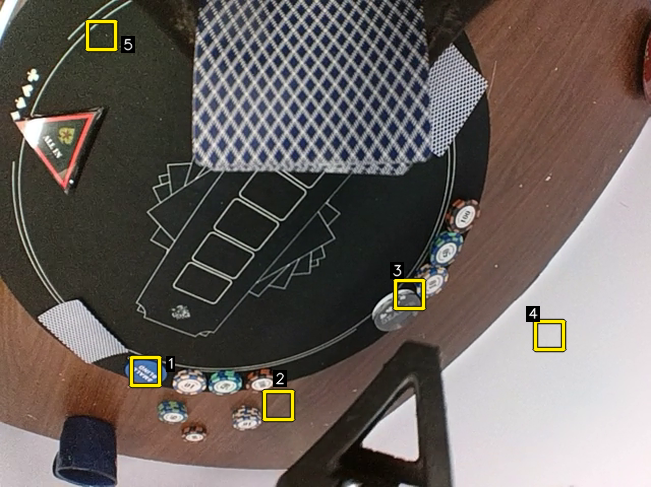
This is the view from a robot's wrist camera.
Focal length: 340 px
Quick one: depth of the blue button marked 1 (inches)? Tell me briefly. 13.0 inches or so.
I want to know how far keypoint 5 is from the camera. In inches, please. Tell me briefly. Depth: 6.5 inches.
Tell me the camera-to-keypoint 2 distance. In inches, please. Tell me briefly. 17.9 inches from the camera.
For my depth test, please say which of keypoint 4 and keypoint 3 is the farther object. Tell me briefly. The farther one is keypoint 4.
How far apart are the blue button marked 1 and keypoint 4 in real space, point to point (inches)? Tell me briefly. 23.2 inches
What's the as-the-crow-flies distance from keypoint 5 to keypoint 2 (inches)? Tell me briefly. Somewhere around 19.1 inches.
